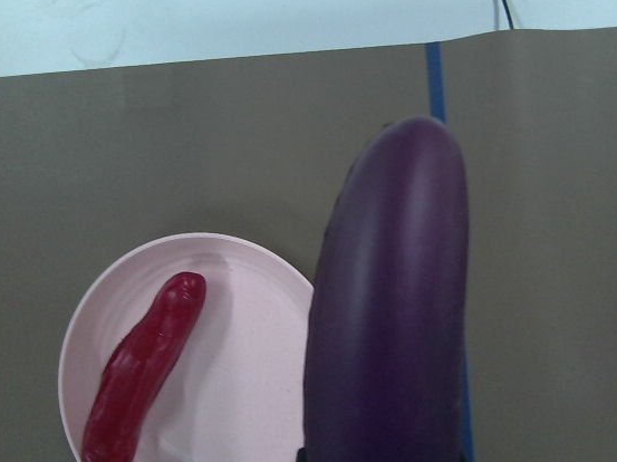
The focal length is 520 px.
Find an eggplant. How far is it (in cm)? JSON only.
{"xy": [394, 306], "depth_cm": 12.0}
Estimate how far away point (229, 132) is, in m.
0.378
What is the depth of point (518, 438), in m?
0.342
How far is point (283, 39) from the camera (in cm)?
47.2
